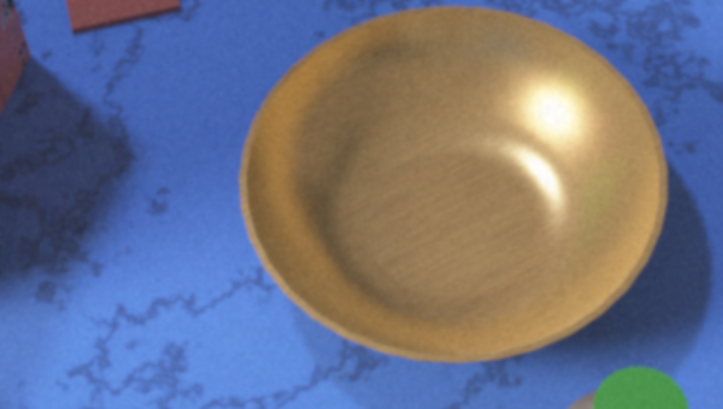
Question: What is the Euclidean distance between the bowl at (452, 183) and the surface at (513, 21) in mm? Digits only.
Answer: 74

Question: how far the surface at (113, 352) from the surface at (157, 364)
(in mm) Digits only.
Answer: 20

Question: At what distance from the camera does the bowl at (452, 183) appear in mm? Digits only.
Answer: 725

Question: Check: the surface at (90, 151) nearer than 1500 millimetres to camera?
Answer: Yes

